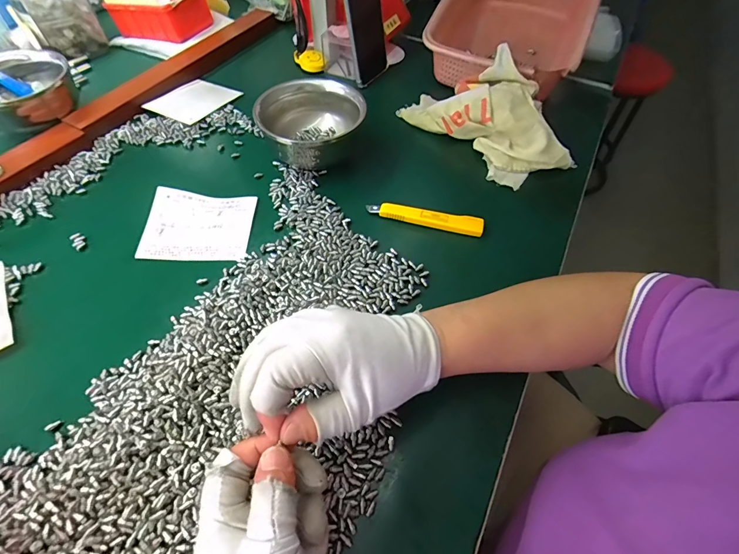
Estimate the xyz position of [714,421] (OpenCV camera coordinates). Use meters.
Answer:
(0.206, 0.087, 0.216)

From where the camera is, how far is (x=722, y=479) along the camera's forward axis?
0.199 meters

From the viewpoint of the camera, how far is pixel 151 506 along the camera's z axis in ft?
0.795

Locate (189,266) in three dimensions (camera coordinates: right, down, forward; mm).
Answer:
(-182, -10, 364)

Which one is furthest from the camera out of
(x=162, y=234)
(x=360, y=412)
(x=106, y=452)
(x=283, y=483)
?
(x=162, y=234)

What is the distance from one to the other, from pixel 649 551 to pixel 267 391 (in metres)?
0.230

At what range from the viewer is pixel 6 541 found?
0.231 m

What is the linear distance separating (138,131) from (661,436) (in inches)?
24.93

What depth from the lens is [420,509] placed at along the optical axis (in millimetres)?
252

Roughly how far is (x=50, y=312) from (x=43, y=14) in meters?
0.512

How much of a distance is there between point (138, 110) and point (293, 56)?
249 mm

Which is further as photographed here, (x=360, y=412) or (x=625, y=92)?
(x=625, y=92)

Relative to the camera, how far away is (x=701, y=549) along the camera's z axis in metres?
0.189

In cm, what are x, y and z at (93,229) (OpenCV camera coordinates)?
(-30.0, -5.1, 39.0)

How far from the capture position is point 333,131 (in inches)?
18.38

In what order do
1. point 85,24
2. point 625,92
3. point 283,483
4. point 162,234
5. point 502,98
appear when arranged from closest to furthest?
point 283,483 < point 162,234 < point 502,98 < point 85,24 < point 625,92

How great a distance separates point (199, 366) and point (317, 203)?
0.702ft

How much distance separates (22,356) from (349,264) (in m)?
0.295

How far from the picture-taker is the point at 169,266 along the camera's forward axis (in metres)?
0.364

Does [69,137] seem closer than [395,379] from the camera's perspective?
No

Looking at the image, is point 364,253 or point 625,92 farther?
point 625,92

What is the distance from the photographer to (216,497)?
191 millimetres

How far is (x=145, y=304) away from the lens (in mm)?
341
